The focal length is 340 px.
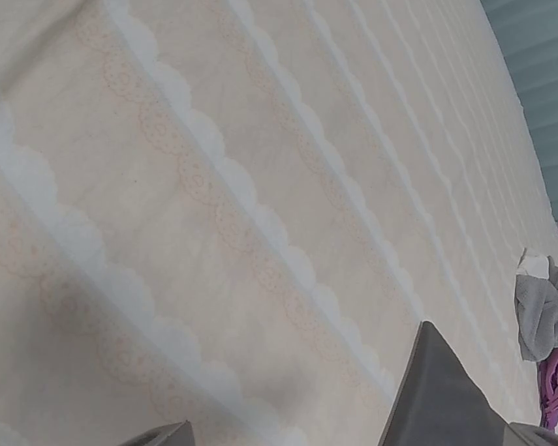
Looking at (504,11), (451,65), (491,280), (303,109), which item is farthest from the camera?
(504,11)

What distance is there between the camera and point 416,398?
8.51 inches

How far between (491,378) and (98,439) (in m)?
0.439

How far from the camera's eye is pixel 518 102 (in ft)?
3.313

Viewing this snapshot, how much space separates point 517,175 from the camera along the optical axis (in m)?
0.677

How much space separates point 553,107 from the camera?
3.914 feet

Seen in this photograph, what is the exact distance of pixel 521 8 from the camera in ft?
3.532

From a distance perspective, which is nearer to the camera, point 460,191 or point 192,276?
point 192,276

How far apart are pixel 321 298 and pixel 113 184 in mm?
123

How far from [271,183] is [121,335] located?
106 millimetres

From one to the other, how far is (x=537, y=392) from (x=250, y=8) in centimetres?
83.5

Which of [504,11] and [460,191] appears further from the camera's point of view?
[504,11]

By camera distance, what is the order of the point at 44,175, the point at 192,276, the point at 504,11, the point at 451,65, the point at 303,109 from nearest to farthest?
the point at 44,175 < the point at 192,276 < the point at 303,109 < the point at 451,65 < the point at 504,11

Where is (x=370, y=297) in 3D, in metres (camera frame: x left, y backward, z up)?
(-0.062, -0.221, -0.050)

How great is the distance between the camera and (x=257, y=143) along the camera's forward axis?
0.187 metres

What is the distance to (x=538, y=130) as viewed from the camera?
129.0 cm

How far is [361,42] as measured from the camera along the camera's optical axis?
0.285 m

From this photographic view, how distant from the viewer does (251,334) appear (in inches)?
6.24

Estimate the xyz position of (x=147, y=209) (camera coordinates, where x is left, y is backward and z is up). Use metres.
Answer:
(0.055, -0.142, 0.006)

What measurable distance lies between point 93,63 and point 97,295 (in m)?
0.096

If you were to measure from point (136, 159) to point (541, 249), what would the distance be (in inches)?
38.64

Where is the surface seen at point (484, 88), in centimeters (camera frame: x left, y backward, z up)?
(-41.1, -60.4, 29.6)

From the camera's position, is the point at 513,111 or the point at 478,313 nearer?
the point at 478,313
